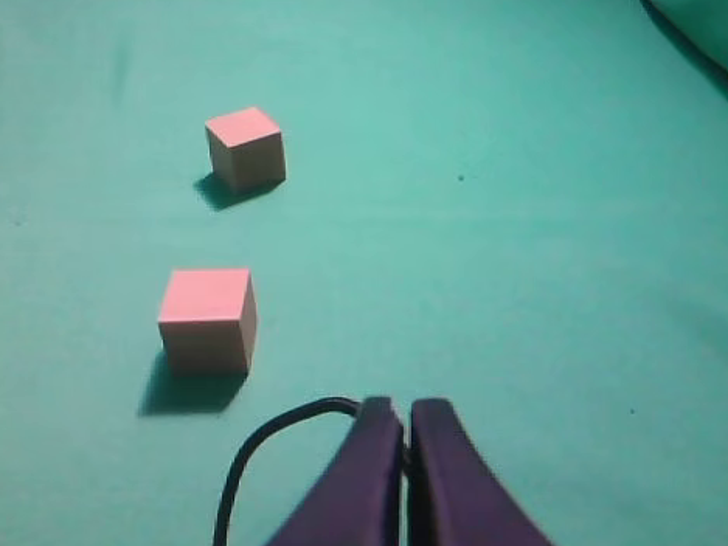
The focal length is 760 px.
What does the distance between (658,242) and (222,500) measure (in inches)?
8.54

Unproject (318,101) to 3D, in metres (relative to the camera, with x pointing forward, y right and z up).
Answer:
(0.463, -0.028, 0.105)

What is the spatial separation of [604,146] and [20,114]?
34.2 centimetres

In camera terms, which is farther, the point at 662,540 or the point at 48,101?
the point at 48,101

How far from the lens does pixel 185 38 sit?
54.4 centimetres

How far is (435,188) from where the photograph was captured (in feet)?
1.263

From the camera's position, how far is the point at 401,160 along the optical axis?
1.336ft

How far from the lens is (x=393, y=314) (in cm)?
31.6

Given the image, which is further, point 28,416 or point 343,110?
point 343,110

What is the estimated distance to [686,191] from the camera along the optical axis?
37.0 cm

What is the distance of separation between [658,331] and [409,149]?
0.571 feet

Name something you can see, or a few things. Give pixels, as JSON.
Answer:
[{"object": "black cable", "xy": [235, 475]}]

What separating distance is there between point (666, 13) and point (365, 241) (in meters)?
0.337

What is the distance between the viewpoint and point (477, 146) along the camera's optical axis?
0.414 meters

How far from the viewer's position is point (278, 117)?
1.474ft

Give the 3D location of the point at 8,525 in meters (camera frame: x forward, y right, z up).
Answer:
(0.254, -0.111, -0.079)

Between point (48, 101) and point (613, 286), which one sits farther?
point (48, 101)

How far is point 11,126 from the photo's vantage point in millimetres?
454
